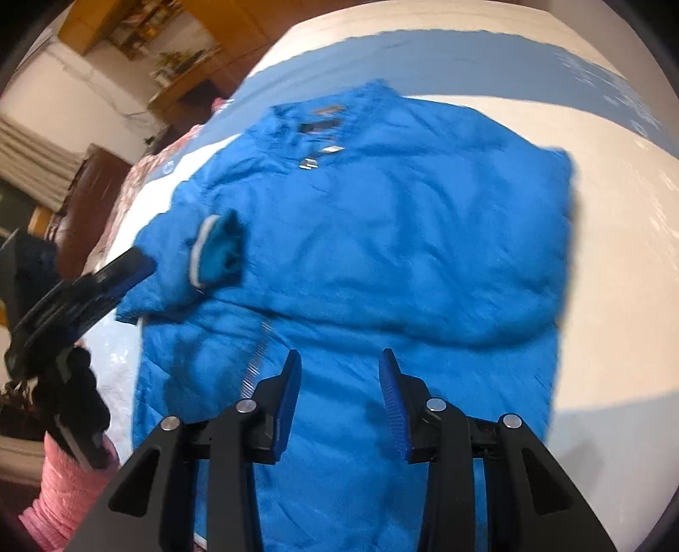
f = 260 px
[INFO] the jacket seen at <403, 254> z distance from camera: 6 in
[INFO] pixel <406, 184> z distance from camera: 7 in
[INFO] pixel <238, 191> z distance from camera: 10 in
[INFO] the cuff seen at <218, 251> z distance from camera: 8 in
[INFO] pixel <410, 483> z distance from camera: 5 in
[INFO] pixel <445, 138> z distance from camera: 7 in
